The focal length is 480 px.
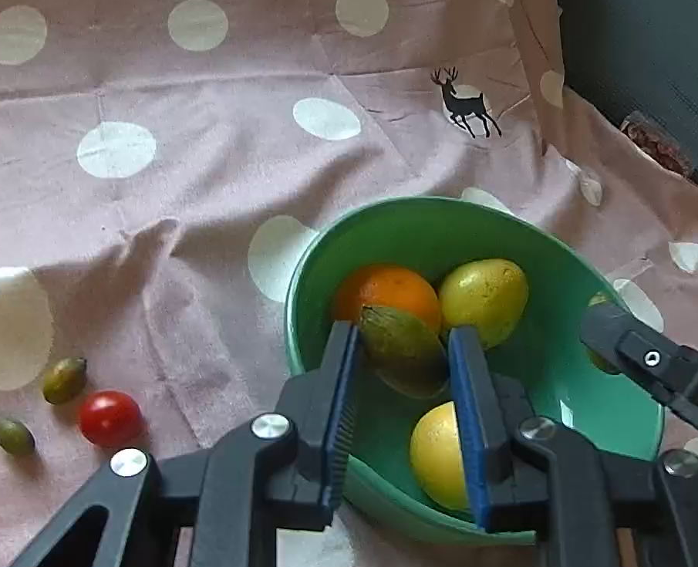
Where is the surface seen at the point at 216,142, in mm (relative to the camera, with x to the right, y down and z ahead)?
(-107, -108, 353)

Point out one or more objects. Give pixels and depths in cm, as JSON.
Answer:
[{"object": "dark green oval avocado", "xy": [404, 354], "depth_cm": 12.2}, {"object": "round green bowl", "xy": [409, 204], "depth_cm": 26.1}, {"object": "pink polka-dot-clothed bench", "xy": [139, 85], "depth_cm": 37.1}]

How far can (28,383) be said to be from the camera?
0.203 m

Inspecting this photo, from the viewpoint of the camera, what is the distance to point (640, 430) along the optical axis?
7.86 inches

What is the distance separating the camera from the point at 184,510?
2.92 inches

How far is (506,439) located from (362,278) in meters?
0.177

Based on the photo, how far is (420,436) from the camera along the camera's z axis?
0.694 ft

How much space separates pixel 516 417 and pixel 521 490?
0.057 ft

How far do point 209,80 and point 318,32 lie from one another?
15.1 centimetres

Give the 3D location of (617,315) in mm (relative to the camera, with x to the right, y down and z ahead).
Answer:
(90, 13, 143)

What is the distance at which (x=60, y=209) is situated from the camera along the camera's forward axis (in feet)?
0.900

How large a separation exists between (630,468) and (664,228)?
57.1 centimetres

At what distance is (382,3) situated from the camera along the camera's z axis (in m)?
0.486

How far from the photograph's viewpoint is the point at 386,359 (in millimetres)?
123

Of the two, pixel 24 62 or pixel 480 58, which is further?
pixel 480 58

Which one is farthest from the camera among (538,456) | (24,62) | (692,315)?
(692,315)

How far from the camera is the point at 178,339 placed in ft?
0.737
